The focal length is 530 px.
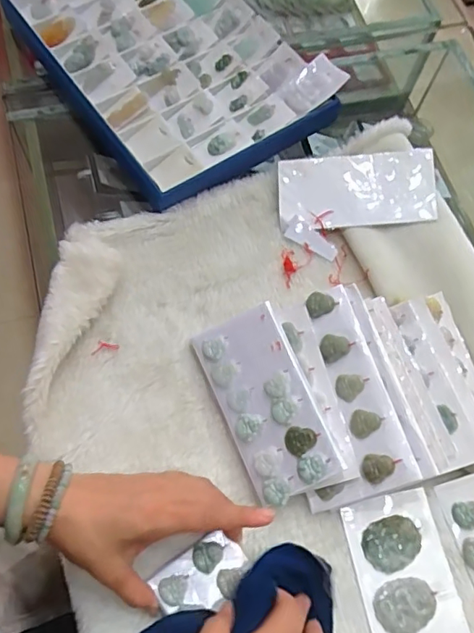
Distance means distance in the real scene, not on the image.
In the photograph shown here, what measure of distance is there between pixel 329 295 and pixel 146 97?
0.291 meters

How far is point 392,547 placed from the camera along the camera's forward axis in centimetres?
43.0

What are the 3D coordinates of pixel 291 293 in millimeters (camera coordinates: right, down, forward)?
(52, -22, 516)

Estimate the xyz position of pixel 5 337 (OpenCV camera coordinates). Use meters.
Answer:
(-0.599, 0.056, 1.343)

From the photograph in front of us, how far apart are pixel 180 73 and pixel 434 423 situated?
44.2 cm

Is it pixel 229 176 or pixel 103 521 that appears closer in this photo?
pixel 103 521

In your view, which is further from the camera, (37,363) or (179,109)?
(179,109)

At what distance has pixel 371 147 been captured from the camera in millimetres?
553

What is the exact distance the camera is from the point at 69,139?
716 mm

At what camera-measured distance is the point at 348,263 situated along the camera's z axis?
1.754 feet

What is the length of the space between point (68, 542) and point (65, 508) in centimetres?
2.5

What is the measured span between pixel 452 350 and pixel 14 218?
1.313 metres

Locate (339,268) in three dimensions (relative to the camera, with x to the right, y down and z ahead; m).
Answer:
(0.102, -0.047, 0.533)

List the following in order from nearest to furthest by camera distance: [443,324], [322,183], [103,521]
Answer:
1. [103,521]
2. [443,324]
3. [322,183]

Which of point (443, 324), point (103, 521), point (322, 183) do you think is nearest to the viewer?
point (103, 521)

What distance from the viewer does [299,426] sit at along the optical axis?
1.422 feet

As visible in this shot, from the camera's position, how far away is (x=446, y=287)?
508 mm

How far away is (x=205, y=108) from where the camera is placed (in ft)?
1.877

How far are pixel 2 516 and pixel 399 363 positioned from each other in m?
0.340

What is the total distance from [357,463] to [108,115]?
43.0 cm

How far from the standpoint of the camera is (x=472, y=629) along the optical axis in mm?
415

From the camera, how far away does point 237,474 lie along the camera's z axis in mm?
446

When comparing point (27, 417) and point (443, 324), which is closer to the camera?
point (27, 417)
